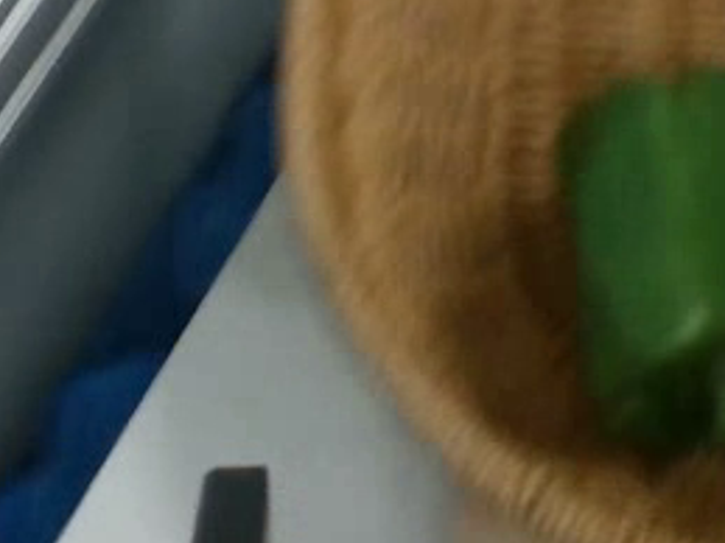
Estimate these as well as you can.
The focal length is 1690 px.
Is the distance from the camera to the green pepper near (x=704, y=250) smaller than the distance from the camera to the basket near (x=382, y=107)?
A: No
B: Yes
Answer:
B: Yes
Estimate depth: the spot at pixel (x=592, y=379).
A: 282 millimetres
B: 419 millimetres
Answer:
B: 419 millimetres
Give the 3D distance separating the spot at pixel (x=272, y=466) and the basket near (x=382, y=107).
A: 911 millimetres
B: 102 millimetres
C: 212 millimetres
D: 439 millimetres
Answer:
B: 102 millimetres
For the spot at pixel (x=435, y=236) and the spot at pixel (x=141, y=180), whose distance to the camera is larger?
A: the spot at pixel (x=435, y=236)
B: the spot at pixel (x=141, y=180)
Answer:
B: the spot at pixel (x=141, y=180)
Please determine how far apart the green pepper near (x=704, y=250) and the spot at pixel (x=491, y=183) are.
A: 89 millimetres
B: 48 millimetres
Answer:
A: 89 millimetres
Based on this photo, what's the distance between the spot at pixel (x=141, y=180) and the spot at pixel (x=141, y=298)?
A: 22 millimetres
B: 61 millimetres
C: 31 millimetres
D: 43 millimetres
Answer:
B: 61 millimetres
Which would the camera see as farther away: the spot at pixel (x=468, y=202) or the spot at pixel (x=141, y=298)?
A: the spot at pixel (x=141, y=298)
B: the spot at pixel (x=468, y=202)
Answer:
A: the spot at pixel (x=141, y=298)
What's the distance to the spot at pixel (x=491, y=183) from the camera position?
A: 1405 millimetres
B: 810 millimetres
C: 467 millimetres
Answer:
C: 467 millimetres
